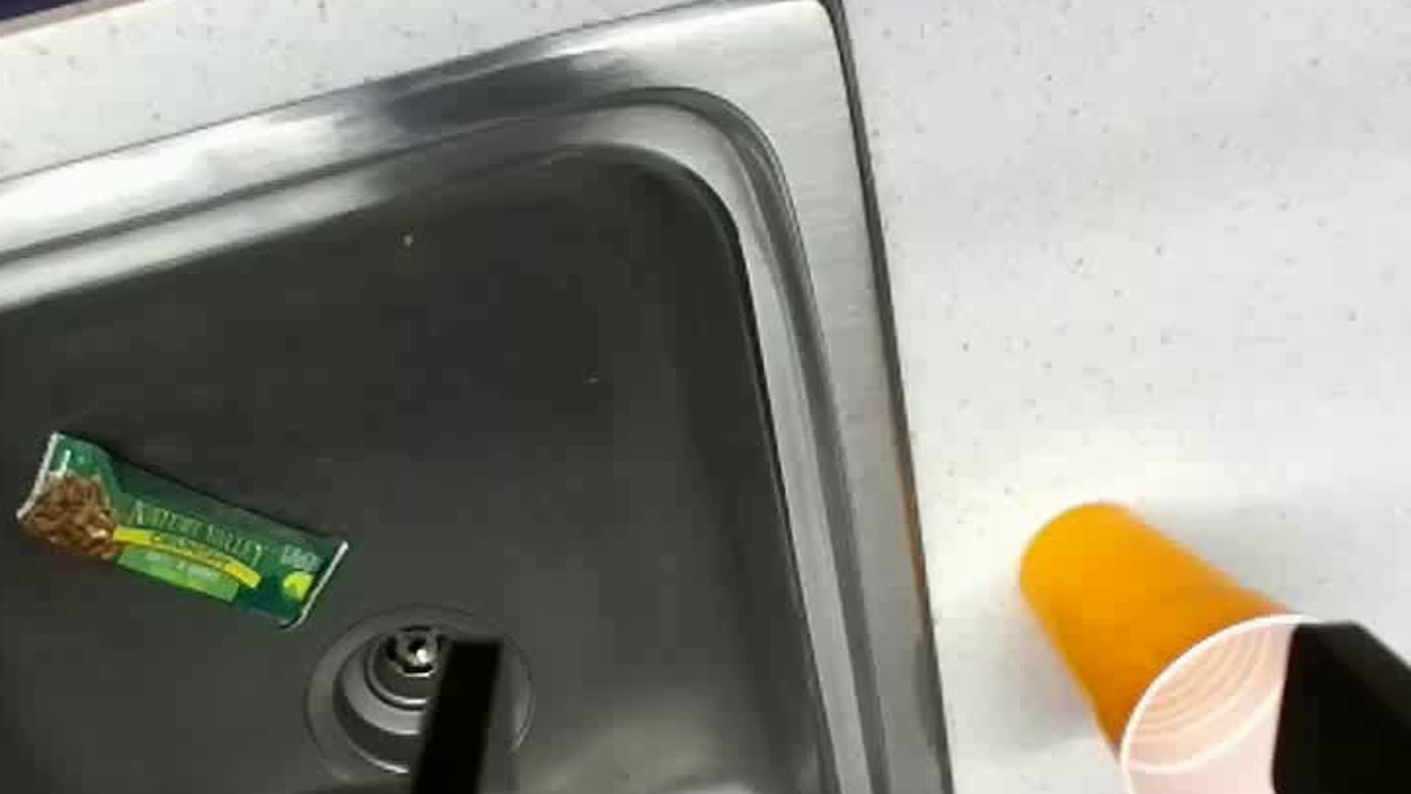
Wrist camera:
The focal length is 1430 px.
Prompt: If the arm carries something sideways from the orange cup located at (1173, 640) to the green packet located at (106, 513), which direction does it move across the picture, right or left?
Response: left

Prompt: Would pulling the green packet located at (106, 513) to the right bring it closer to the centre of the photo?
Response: yes

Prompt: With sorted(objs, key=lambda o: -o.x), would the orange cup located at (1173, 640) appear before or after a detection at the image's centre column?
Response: before

